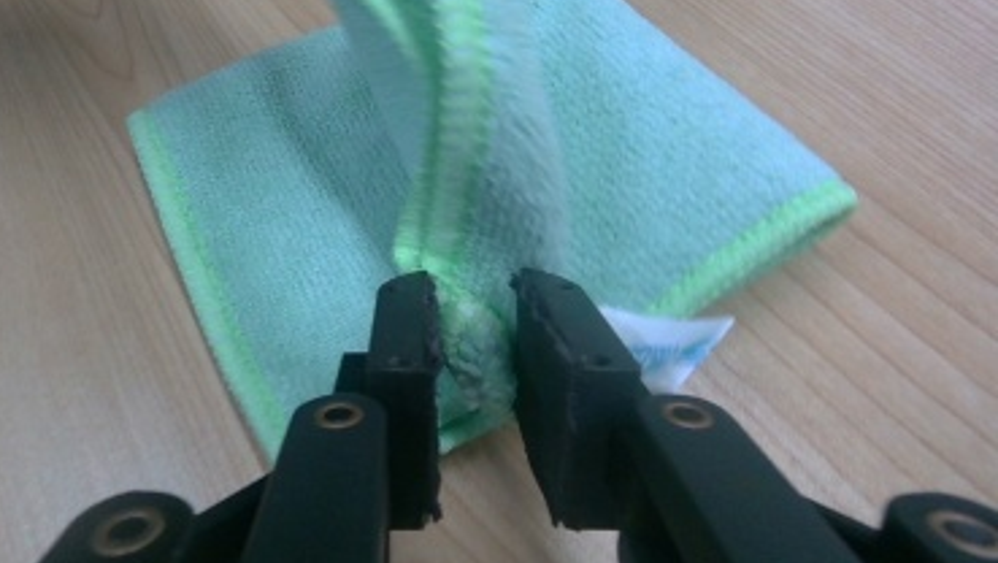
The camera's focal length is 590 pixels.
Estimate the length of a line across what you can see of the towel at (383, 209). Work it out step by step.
True size ≈ 13.4 cm
Edges: (197, 316), (671, 44)
Size in the image = √((671 − 197)² + (316 − 44)²) = 546 px
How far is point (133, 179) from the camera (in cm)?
16.7
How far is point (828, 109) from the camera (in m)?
0.15
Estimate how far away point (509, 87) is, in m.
0.09
